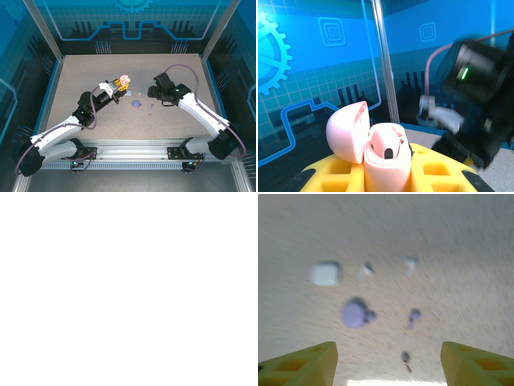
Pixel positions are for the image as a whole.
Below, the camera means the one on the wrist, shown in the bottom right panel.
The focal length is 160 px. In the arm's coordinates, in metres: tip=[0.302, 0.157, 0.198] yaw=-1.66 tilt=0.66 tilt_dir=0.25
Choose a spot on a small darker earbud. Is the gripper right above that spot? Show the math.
Small darker earbud: pixel (406, 358)
Spot straight below the gripper: (416, 328)
Gap right in the picture ≈ -0.020 m
Gap up in the picture ≈ -0.050 m
Picture right, in the arm's axes = (cos(yaw), sin(yaw)) = (cos(-1.66), sin(-1.66)) = (-0.089, -0.996)
Picture up, in the arm's axes = (-sin(yaw), cos(yaw)) = (0.996, -0.089)
Move = gap right * picture right + gap up * picture up = -0.020 * (-0.089, -0.996) + (-0.050) * (0.996, -0.089) = (-0.048, 0.024) m
New position = tip + move = (0.302, 0.157) + (-0.048, 0.024) = (0.254, 0.181) m
Length of the move = sqrt((-0.048)^2 + 0.024^2) = 0.054 m
Lined up (within 0.02 m)? 0.054 >= 0.02, so no
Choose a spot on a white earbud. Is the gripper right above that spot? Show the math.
White earbud: pixel (366, 270)
Spot straight below the gripper: (416, 328)
Gap right in the picture ≈ -0.086 m
Gap up in the picture ≈ 0.106 m
Picture right, in the arm's axes = (cos(yaw), sin(yaw)) = (cos(-1.66), sin(-1.66)) = (-0.089, -0.996)
Picture up, in the arm's axes = (-sin(yaw), cos(yaw)) = (0.996, -0.089)
Move = gap right * picture right + gap up * picture up = -0.086 * (-0.089, -0.996) + 0.106 * (0.996, -0.089) = (0.113, 0.076) m
New position = tip + move = (0.302, 0.157) + (0.113, 0.076) = (0.415, 0.233) m
Length of the move = sqrt(0.113^2 + 0.076^2) = 0.136 m
Lined up (within 0.02 m)? 0.136 >= 0.02, so no
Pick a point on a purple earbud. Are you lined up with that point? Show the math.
Purple earbud: pixel (413, 316)
Spot straight below the gripper: (416, 328)
Gap right in the picture ≈ -0.004 m
Gap up in the picture ≈ 0.021 m
Picture right, in the arm's axes = (cos(yaw), sin(yaw)) = (cos(-1.66), sin(-1.66)) = (-0.089, -0.996)
Picture up, in the arm's axes = (-sin(yaw), cos(yaw)) = (0.996, -0.089)
Move = gap right * picture right + gap up * picture up = -0.004 * (-0.089, -0.996) + 0.021 * (0.996, -0.089) = (0.021, 0.002) m
New position = tip + move = (0.302, 0.157) + (0.021, 0.002) = (0.323, 0.159) m
Length of the move = sqrt(0.021^2 + 0.002^2) = 0.021 m
Lined up (within 0.02 m)? 0.021 >= 0.02, so no
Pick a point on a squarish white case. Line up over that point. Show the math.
Squarish white case: pixel (326, 273)
Spot straight below the gripper: (416, 328)
Gap right in the picture ≈ -0.165 m
Gap up in the picture ≈ 0.106 m
Picture right, in the arm's axes = (cos(yaw), sin(yaw)) = (cos(-1.66), sin(-1.66)) = (-0.089, -0.996)
Picture up, in the arm's axes = (-sin(yaw), cos(yaw)) = (0.996, -0.089)
Move = gap right * picture right + gap up * picture up = -0.165 * (-0.089, -0.996) + 0.106 * (0.996, -0.089) = (0.120, 0.155) m
New position = tip + move = (0.302, 0.157) + (0.120, 0.155) = (0.422, 0.312) m
Length of the move = sqrt(0.120^2 + 0.155^2) = 0.196 m
Lined up to begin with (within 0.02 m)? 0.196 >= 0.02, so no
